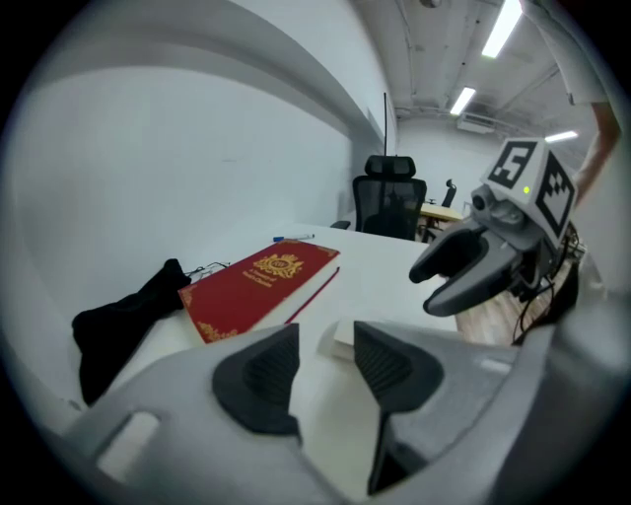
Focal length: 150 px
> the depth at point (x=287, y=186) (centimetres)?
About 60.0 centimetres
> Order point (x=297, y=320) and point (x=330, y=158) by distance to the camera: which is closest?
Point (x=297, y=320)
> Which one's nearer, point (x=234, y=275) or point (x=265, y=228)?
Point (x=234, y=275)
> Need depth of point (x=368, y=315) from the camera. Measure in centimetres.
About 21.5 centimetres
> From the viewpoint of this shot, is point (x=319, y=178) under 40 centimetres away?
Nope
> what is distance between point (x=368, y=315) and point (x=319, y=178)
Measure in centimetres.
About 78.1 centimetres
